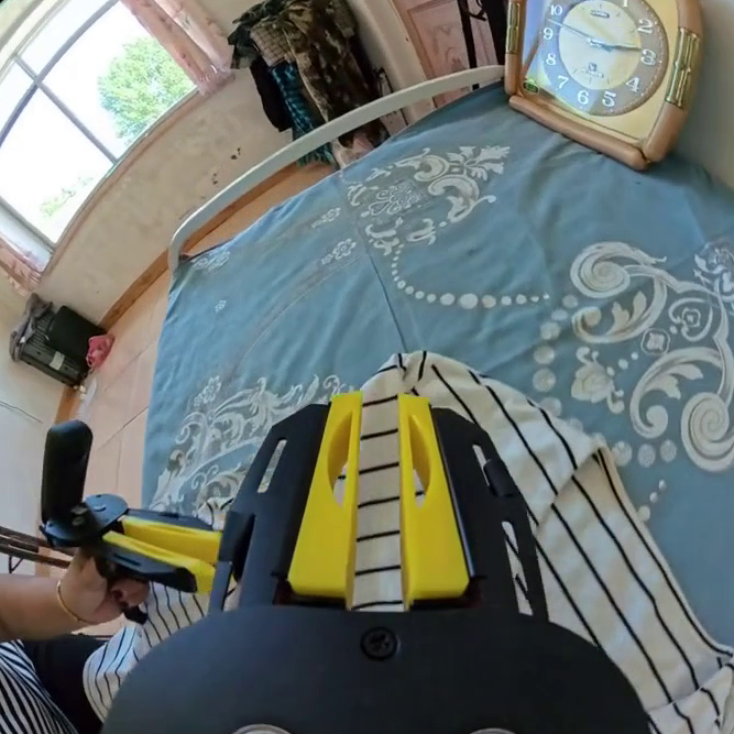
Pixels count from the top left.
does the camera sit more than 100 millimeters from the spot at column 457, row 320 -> Yes
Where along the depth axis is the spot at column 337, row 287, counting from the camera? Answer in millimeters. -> Approximately 388 millimeters.
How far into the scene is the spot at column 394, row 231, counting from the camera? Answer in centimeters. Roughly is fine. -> I'd estimate 40 centimeters.
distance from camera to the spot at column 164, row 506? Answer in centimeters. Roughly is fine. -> Roughly 33 centimeters.
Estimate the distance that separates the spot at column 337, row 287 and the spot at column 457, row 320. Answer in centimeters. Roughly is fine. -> About 17 centimeters apart.
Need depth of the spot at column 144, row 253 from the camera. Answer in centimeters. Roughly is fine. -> Roughly 254 centimeters.
